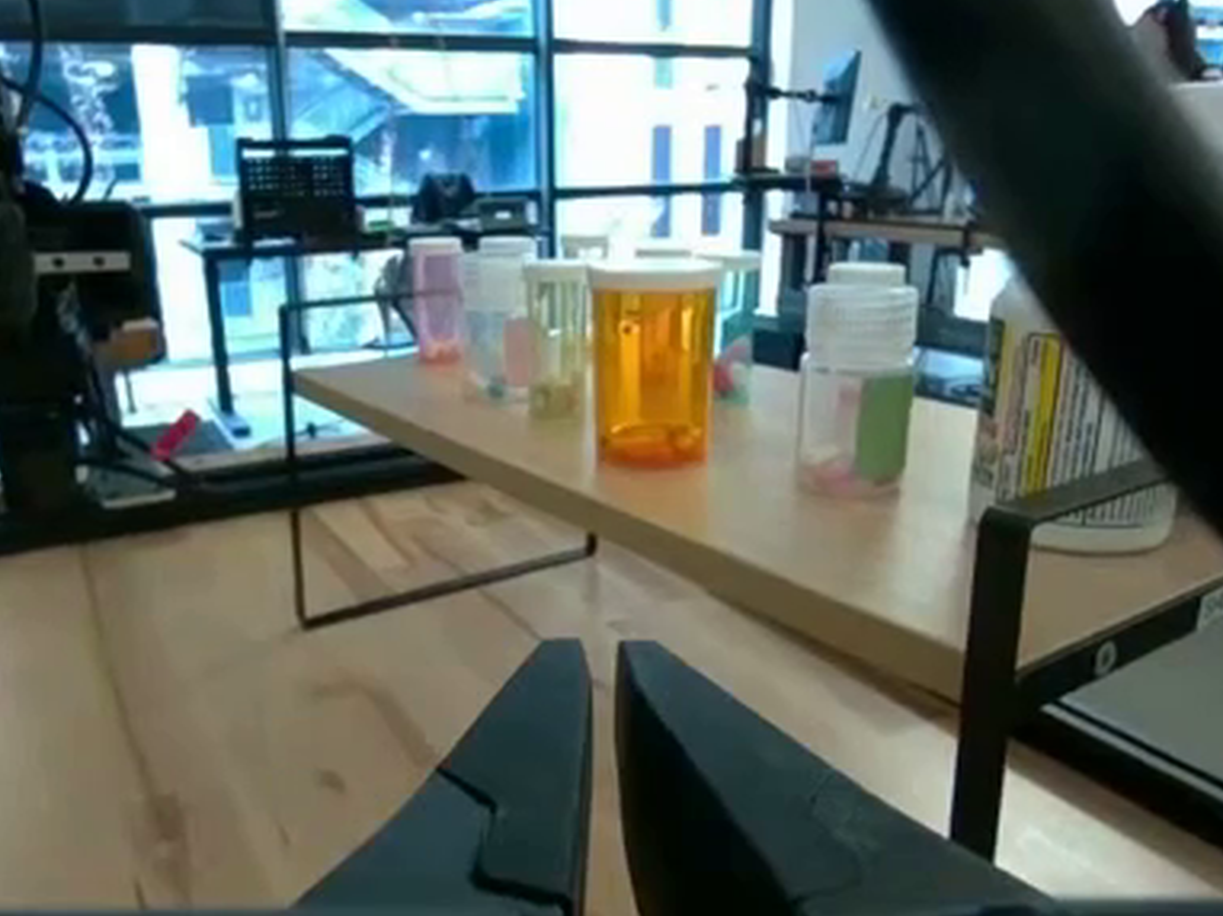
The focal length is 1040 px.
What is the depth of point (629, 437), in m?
0.366
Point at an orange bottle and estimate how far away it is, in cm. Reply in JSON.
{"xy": [651, 296], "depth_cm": 35.3}
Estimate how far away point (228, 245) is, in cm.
408.4
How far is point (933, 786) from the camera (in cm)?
42.3
